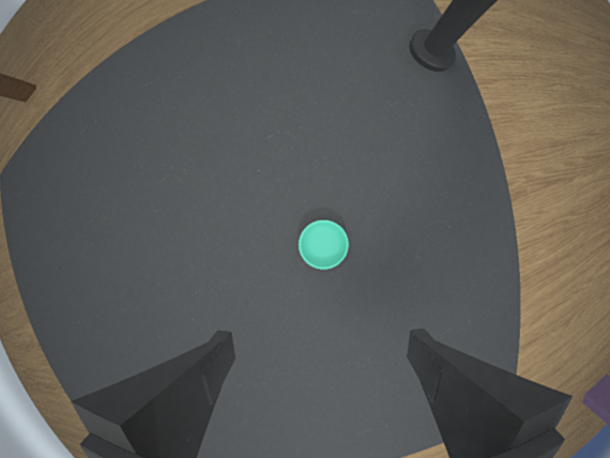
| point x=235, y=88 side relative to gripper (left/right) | left |
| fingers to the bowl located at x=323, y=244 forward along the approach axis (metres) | 0.30 |
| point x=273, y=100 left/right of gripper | left |
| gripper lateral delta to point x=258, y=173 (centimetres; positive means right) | -10 |
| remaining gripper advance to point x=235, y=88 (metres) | 0.30 |
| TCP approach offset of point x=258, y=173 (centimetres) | 30 |
